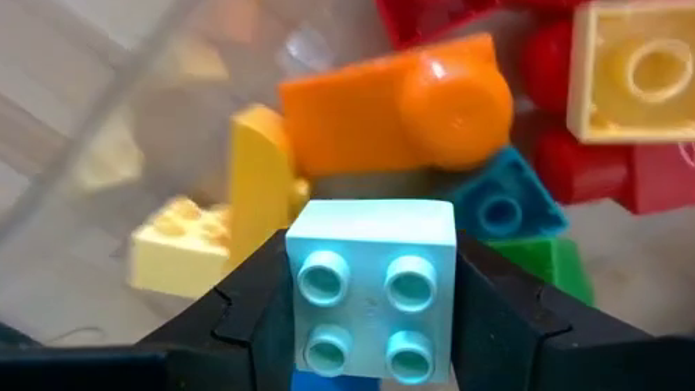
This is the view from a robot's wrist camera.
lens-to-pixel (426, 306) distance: 0.08 m.
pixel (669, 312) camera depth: 0.19 m.
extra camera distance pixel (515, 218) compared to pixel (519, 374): 0.08 m.
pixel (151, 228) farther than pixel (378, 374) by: 0.06 m.
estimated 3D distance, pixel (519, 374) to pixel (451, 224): 0.03 m.
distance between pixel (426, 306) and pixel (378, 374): 0.02 m.
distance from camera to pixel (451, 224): 0.09 m.
